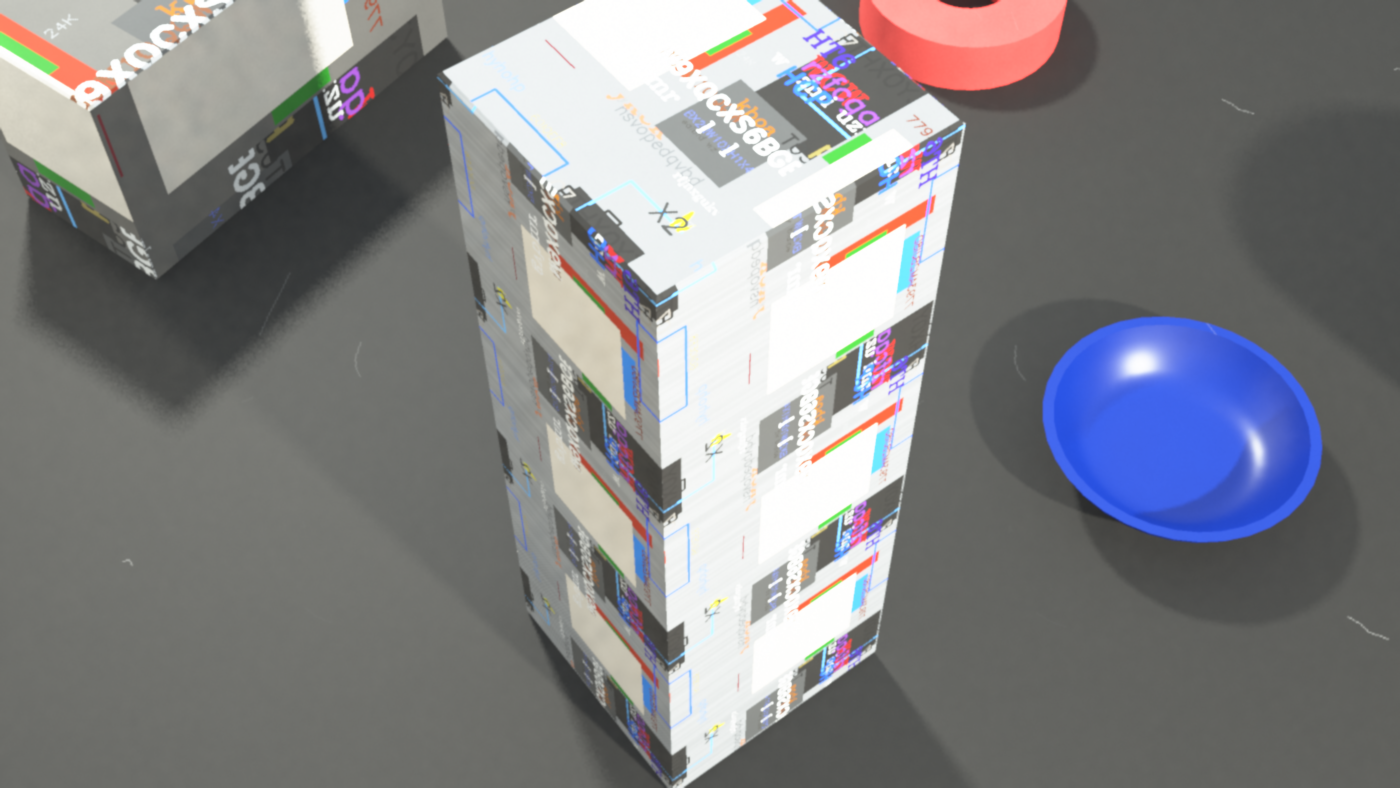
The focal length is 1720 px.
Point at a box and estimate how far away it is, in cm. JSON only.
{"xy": [702, 342], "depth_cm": 29.2}
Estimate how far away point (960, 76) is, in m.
0.577
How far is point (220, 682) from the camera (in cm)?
45.1
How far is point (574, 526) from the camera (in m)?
0.382
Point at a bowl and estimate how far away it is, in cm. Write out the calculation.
Position in the image: (1182, 429)
Edges: (1044, 395), (1319, 464)
Size in pixels = sqrt((1319 - 1044)**2 + (464 - 395)**2) = 284 px
True size ~ 7.6 cm
Depth = focal length * true size / size in pixels = 1720 * 7.6 / 284 = 46.0 cm
